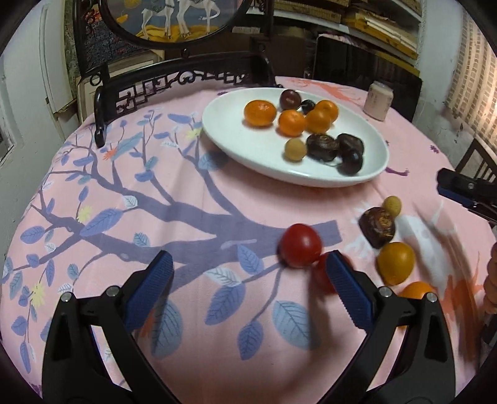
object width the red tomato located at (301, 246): 0.03 metres.
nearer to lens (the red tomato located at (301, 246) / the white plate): The red tomato.
